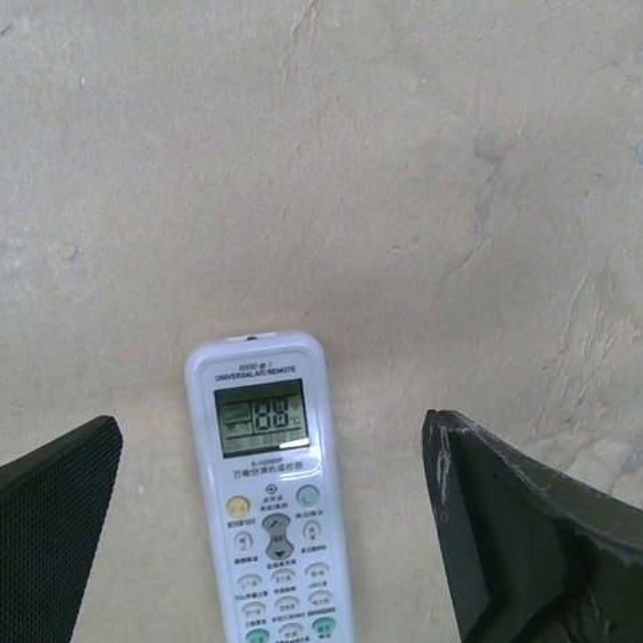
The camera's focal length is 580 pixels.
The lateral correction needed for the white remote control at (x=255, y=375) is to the left.
